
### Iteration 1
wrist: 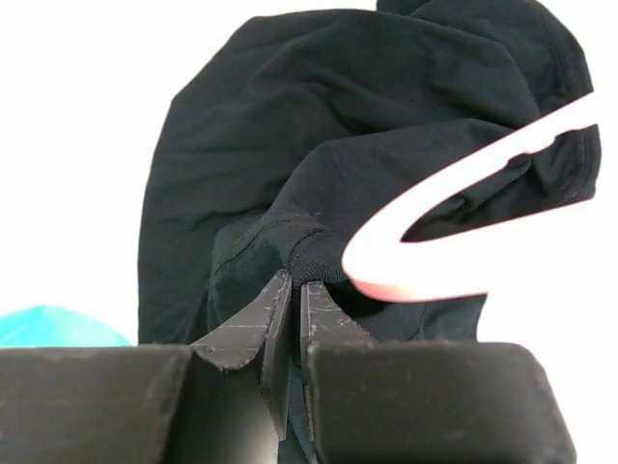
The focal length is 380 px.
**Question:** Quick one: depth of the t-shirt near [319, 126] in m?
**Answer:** ~0.252 meters

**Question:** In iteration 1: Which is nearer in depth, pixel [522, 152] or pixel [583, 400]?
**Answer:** pixel [522, 152]


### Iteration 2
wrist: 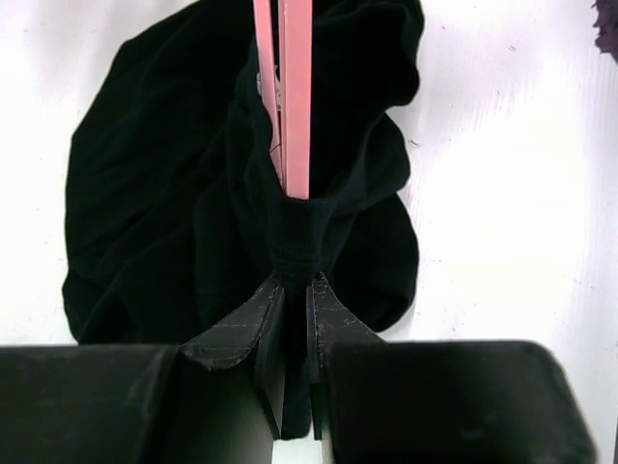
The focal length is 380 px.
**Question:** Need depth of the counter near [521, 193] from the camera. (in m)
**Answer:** ~0.300 meters

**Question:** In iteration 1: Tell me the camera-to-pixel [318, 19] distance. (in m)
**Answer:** ~0.246 meters

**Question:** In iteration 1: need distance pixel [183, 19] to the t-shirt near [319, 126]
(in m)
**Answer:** ~0.164 meters

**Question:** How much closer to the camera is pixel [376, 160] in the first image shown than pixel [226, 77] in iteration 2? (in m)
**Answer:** 0.059 meters

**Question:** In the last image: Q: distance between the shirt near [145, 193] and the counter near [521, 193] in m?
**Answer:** ~0.293 meters

